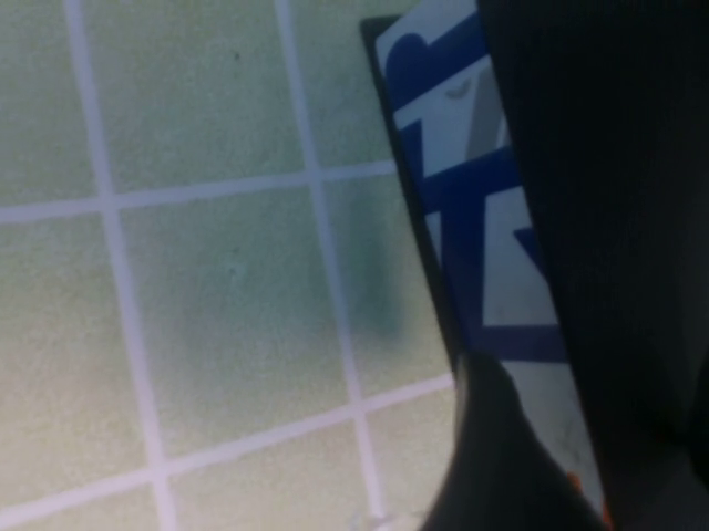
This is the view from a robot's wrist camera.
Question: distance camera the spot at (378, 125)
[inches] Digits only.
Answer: 5.6

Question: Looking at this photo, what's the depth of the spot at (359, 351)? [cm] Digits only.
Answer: 13.5

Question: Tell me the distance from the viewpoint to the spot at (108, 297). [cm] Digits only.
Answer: 11.6

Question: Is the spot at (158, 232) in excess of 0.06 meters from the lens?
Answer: Yes.

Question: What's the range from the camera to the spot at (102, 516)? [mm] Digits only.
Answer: 114

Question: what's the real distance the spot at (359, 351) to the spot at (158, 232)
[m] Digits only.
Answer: 0.045

